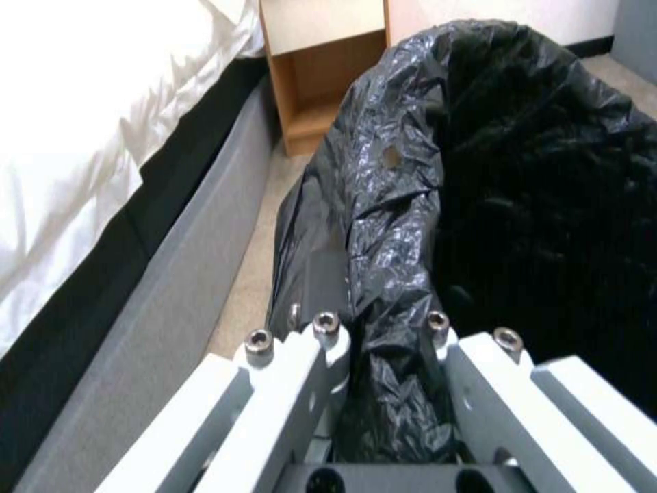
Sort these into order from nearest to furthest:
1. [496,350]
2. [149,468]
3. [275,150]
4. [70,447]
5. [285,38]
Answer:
[149,468], [496,350], [70,447], [285,38], [275,150]

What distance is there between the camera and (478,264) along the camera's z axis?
219 millimetres

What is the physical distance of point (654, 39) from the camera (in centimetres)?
100.5

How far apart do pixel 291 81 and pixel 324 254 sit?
1.270 metres

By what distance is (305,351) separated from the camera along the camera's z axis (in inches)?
3.34

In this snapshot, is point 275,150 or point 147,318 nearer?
point 147,318

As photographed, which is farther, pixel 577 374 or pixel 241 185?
pixel 241 185

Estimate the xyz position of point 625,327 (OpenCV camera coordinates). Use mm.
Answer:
(187, 40, 206)

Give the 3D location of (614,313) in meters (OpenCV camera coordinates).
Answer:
(0.181, 0.033, 0.207)

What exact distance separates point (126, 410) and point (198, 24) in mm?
562

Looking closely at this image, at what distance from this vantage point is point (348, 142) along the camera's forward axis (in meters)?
0.139

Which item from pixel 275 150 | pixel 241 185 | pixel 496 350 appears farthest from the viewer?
pixel 275 150

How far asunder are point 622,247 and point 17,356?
54.4 centimetres

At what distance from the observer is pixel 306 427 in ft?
0.262

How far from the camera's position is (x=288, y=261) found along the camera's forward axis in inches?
5.89

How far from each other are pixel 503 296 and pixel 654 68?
4.167ft

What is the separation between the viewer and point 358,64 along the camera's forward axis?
133.6 centimetres

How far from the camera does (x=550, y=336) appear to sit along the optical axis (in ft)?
0.754

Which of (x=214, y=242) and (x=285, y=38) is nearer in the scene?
(x=214, y=242)

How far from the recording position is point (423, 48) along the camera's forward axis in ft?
0.440

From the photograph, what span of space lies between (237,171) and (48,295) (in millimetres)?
562

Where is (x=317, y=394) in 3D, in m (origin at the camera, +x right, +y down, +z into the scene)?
(-0.003, 0.029, 0.085)

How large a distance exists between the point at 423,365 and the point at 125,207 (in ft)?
1.878
